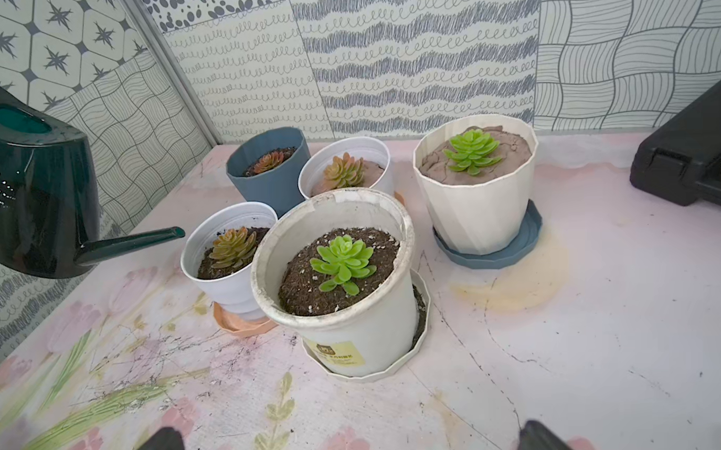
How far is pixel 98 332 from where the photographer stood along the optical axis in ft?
1.854

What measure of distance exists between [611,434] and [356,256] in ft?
0.863

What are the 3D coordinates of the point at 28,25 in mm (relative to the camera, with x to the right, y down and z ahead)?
(-609, -340, 630)

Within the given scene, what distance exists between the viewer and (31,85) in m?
0.636

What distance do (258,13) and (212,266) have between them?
50.5 centimetres

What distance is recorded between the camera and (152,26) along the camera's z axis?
813 millimetres

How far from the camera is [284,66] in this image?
29.86 inches

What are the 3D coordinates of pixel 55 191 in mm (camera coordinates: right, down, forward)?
(-323, -33, 360)

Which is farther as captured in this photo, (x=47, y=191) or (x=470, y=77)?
(x=470, y=77)

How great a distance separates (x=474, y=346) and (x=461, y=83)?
443 mm

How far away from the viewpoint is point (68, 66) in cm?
68.8

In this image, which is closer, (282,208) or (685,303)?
(685,303)

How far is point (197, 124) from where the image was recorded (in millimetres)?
962

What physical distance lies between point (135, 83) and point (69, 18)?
0.499 feet

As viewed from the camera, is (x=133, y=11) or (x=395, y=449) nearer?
(x=395, y=449)

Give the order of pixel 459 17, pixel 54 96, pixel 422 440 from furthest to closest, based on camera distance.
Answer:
pixel 54 96
pixel 459 17
pixel 422 440

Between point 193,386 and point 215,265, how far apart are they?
15.4 cm

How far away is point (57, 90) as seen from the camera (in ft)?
2.211

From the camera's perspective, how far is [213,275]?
0.441 m

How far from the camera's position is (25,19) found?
626 millimetres

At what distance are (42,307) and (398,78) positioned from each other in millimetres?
818

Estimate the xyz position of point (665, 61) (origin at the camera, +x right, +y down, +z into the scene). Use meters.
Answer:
(0.423, -0.211, 0.519)

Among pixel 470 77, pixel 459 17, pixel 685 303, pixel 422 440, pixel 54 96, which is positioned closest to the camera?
pixel 422 440
